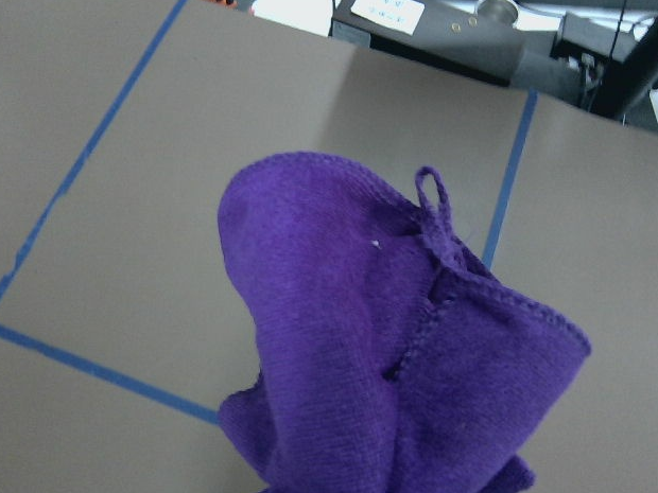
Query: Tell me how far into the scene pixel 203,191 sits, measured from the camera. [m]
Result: 0.472 m.
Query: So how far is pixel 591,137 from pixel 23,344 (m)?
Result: 0.570 m.
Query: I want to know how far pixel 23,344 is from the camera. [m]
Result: 0.417 m.
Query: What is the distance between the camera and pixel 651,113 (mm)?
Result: 543 mm.
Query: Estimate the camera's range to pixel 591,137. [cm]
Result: 50.1 cm.
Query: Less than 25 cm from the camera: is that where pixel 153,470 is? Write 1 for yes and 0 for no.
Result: 0
